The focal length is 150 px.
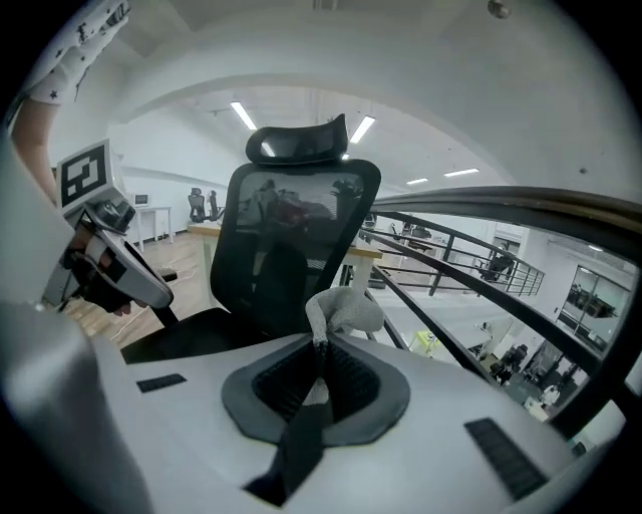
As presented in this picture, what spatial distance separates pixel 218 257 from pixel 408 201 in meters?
0.76

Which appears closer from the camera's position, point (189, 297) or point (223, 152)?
point (189, 297)

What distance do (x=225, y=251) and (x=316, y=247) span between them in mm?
329

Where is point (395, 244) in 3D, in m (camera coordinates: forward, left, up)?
(0.659, -0.335, 0.071)

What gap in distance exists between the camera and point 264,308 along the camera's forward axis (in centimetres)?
41.8

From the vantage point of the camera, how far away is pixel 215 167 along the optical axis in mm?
3596

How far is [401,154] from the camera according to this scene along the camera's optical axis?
3.43 metres

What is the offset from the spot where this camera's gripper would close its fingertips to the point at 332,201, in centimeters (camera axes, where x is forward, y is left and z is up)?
(24.6, -2.9, 19.6)

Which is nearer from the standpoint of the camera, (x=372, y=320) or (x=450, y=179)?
(x=372, y=320)

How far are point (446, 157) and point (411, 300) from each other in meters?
4.61

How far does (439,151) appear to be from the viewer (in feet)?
8.88

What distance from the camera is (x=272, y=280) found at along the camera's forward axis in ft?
1.33

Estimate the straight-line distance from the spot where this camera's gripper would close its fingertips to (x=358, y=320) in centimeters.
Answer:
3.6

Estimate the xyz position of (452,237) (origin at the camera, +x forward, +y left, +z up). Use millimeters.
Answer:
(1565, -1647, 285)

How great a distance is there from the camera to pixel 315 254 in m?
0.36

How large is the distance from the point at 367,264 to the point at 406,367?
546mm

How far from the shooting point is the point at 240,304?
45.5 cm

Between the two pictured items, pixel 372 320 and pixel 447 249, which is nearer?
pixel 372 320

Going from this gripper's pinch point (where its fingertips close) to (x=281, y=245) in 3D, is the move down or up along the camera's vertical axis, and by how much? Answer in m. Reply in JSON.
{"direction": "up", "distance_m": 0.092}

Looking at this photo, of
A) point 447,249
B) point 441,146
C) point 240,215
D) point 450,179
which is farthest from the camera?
point 450,179

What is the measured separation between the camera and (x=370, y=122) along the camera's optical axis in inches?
89.56

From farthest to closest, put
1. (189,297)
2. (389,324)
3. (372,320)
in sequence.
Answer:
(189,297) → (389,324) → (372,320)

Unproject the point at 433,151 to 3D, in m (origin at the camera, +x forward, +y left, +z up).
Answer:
(2.806, -2.780, 2.743)

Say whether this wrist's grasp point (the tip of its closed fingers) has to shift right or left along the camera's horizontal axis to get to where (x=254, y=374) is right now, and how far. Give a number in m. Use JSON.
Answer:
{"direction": "left", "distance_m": 0.023}

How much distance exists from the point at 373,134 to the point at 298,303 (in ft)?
13.94

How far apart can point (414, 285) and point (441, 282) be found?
621mm

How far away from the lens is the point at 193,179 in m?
2.99
